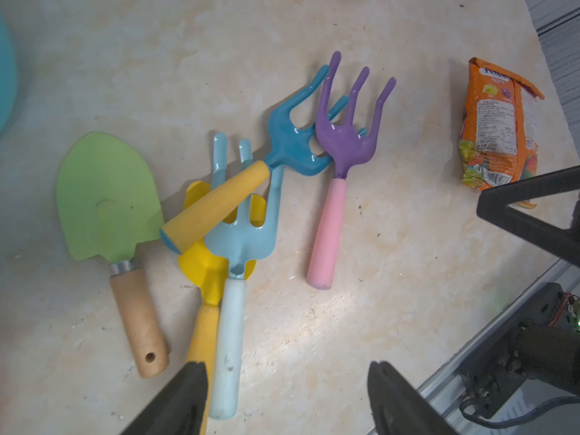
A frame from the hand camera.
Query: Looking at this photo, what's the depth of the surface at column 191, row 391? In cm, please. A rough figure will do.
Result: Maybe 7 cm.
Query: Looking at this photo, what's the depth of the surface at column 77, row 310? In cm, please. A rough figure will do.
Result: Maybe 17 cm.
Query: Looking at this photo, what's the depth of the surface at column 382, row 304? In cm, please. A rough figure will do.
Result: Maybe 27 cm.
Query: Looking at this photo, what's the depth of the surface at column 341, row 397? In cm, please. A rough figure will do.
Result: Maybe 24 cm.
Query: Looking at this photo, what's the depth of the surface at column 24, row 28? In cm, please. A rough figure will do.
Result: Maybe 18 cm.
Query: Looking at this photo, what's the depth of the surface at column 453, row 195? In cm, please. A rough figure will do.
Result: Maybe 32 cm.
